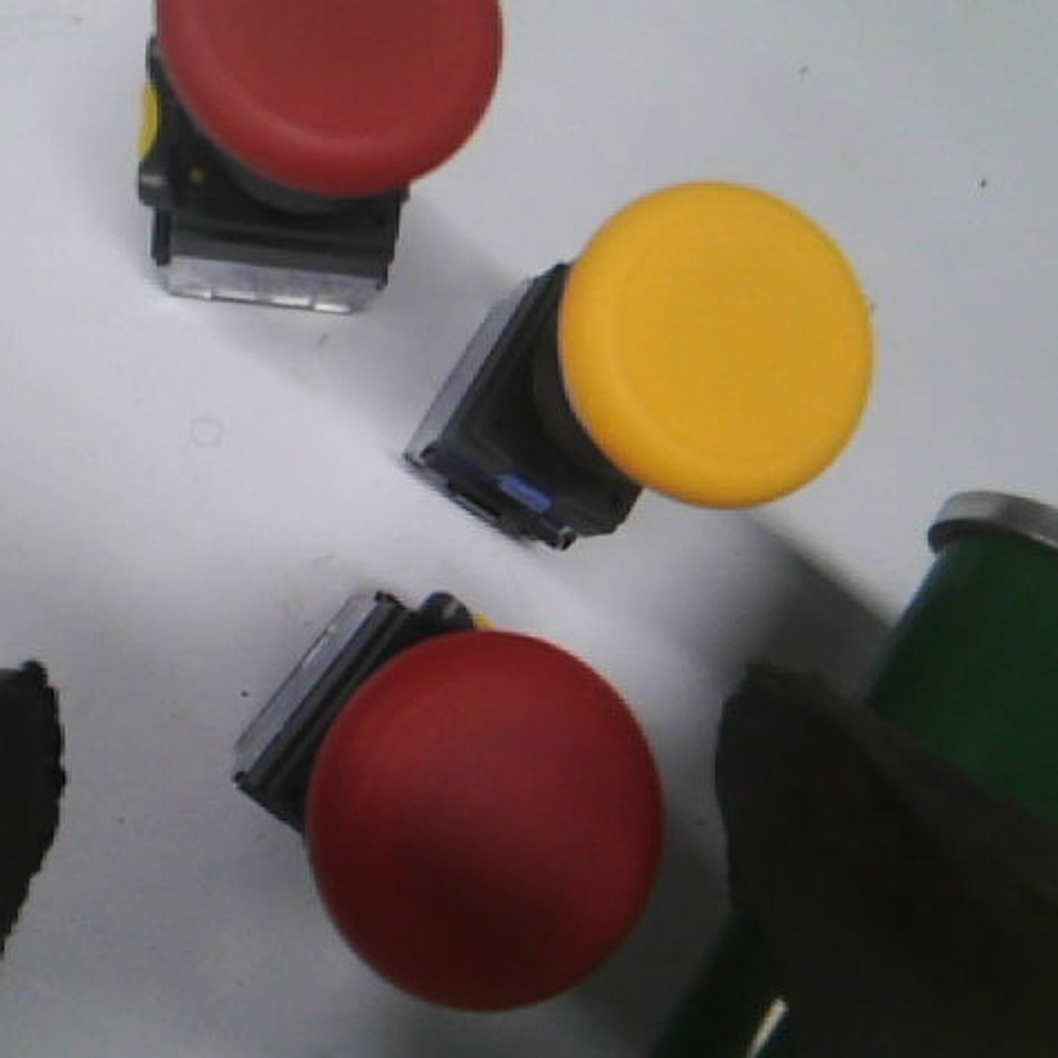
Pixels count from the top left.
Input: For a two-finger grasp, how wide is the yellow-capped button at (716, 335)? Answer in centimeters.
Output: Best guess: 3.7 centimeters.
